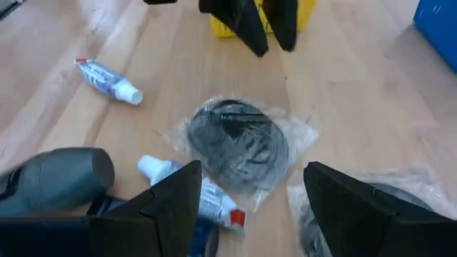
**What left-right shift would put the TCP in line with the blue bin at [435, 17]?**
Right: 24.4cm.

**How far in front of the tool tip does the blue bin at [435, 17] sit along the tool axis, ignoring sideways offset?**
22.4cm.

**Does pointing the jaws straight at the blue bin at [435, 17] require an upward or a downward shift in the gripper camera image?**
Up.

